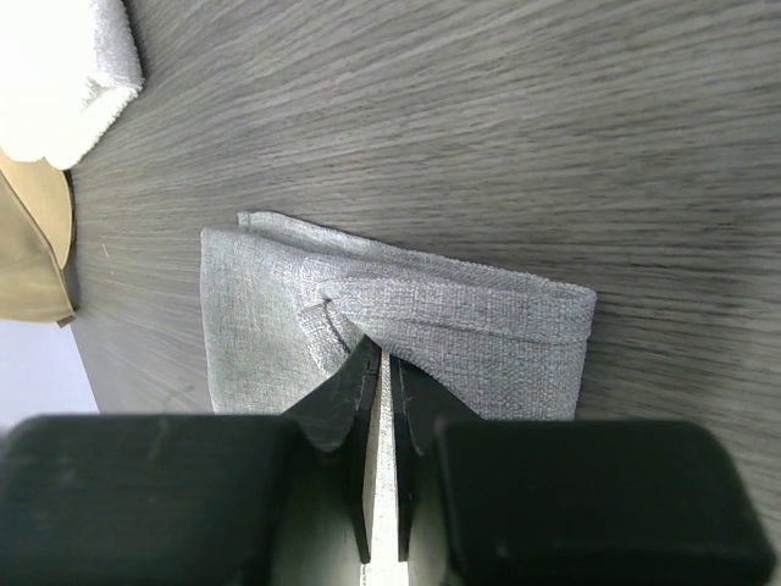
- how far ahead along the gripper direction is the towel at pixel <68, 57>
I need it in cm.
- 14.9 centimetres
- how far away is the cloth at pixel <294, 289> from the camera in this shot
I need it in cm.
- 17.0 centimetres
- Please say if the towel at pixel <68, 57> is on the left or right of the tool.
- left
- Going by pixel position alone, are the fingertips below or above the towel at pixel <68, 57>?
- below
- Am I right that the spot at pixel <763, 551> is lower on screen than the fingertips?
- yes
